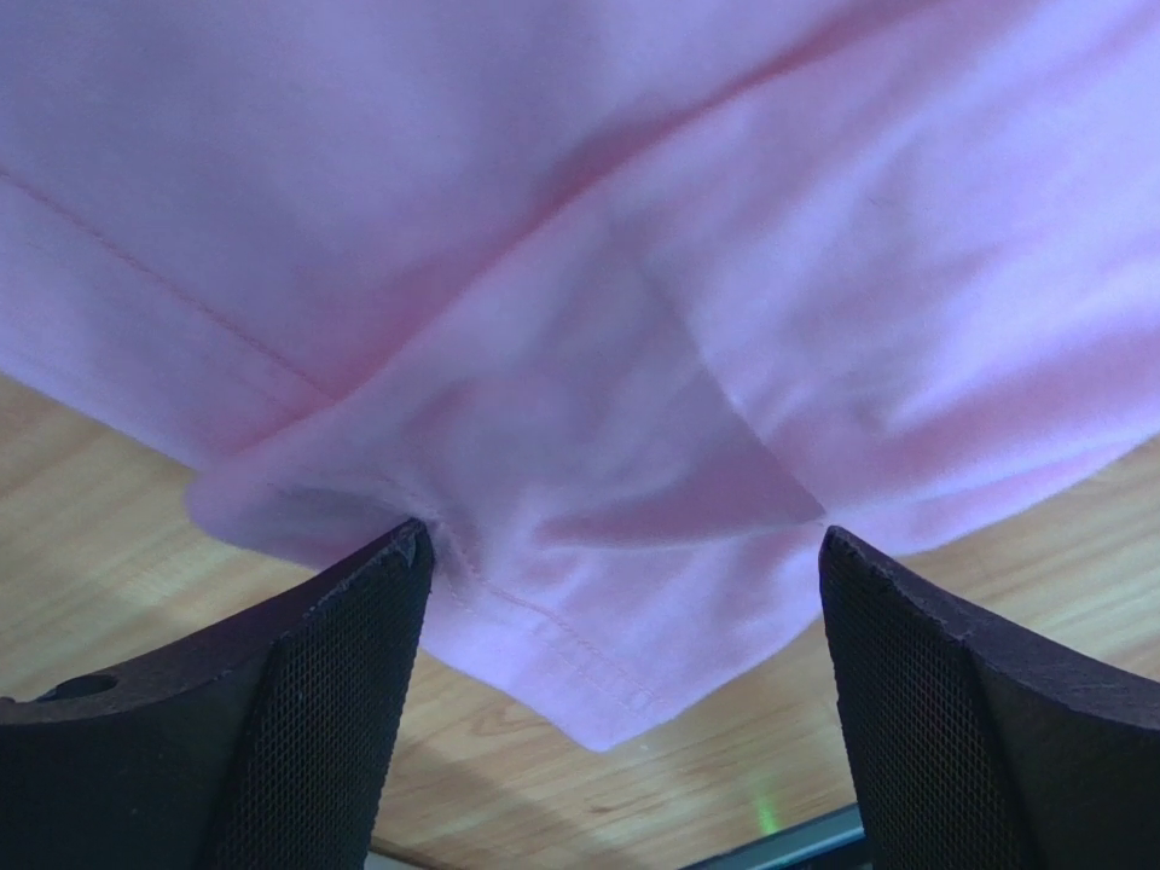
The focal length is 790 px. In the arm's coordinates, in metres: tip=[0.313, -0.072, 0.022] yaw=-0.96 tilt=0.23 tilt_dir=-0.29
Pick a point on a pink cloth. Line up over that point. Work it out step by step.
Pink cloth: at (639, 285)
Going straight down, the gripper lands at: (618, 525)
Gap right in the image ≈ 0.004 m
Gap up in the image ≈ 0.051 m
Image right, in the arm's axes = (cos(yaw), sin(yaw)) = (cos(-0.96), sin(-0.96)) = (0.574, -0.819)
Image up, in the arm's axes = (-sin(yaw), cos(yaw)) = (0.819, 0.574)
Move = gap right × image right + gap up × image up = 0.004 × (0.574, -0.819) + 0.051 × (0.819, 0.574) = (0.044, 0.026) m
Target = tip + move = (0.313, -0.072) + (0.044, 0.026) = (0.357, -0.046) m
Length of the move = √(0.044² + 0.026²) = 0.051 m
Already lined up (within 0.02 m)? 0.051 ≥ 0.02, so no
